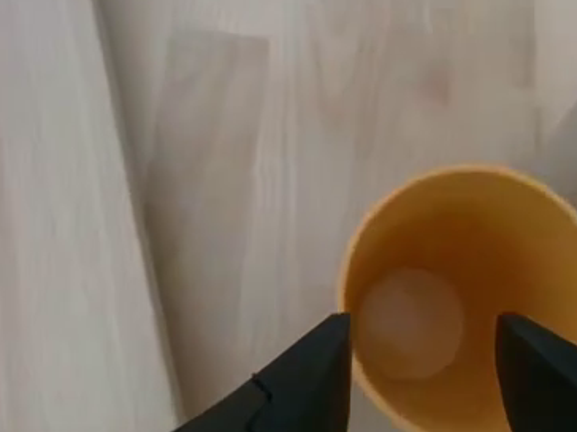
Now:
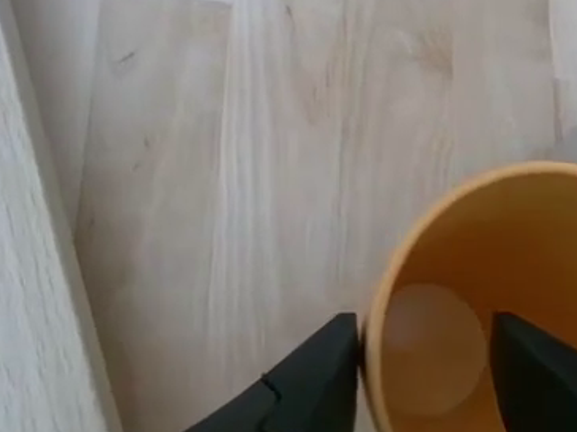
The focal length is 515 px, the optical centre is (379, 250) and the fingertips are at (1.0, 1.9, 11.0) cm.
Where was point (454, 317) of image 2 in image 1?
[439, 297]
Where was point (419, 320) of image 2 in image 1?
[408, 295]
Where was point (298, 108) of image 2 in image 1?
[320, 123]
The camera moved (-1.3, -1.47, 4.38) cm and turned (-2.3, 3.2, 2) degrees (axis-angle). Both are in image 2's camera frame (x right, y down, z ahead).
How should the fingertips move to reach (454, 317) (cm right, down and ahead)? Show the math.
Match in image 1: (439, 297)
Lens distortion: small
Corrected for the turn = (439, 297) rotated by (2.3, -3.2, -2) degrees = (411, 274)
Shift in x = 411 − 454 = -43 px
Pixels from centre = 411 − 379 = 32 px
Depth = (focal length × move right − pixels from centre × move ahead) ÷ shift = (515 × (-1.3) − 32 × 4.38) ÷ (-43) = (-669.5 − 140.16) ÷ (-43) = -809.66 ÷ (-43) = 18.8 cm
Right of the camera = (x − centre x) × depth ÷ focal length = (454 − 379) × 18.8 ÷ 515 = 2.7 cm
Down from the camera = (y − centre y) × depth ÷ focal length = (317 − 250) × 18.8 ÷ 515 = 2.4 cm
Offset = (right, down, depth) − fingertips = (2.7, 2.4, 18.8) − (1.0, 1.9, 11.0) = (1.7, 0.5, 7.8) cm
Would closing now pinch that exact spot? no
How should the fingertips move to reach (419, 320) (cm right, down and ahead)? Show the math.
Match in image 1: (408, 295)
Lens distortion: small
Corrected for the turn = (408, 295) rotated by (2.3, -3.2, -2) degrees = (380, 274)
Shift in y = 274 − 320 = -46 px
Pixels from centre = 274 − 250 = 24 px
Depth = (focal length × move down − pixels from centre × move ahead) ÷ shift = (515 × (-1.47) − 24 × 4.38) ÷ (-46) = (-757.05 − 105.12) ÷ (-46) = -862.17 ÷ (-46) = 18.7 cm
Right of the camera = (x − centre x) × depth ÷ focal length = (419 − 379) × 18.7 ÷ 515 = 1.5 cm
Down from the camera = (y − centre y) × depth ÷ focal length = (320 − 250) × 18.7 ÷ 515 = 2.5 cm
Offset = (right, down, depth) − fingertips = (1.5, 2.5, 18.7) − (1.0, 1.9, 11.0) = (0.5, 0.6, 7.7) cm
Would closing now pinch that exact spot? no
